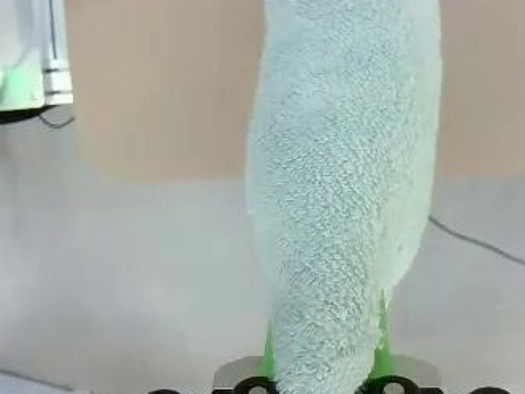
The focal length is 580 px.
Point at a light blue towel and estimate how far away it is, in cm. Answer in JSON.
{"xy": [343, 119], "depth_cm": 12.6}
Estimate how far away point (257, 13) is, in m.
0.523
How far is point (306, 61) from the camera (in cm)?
13.1
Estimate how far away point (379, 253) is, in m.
0.123
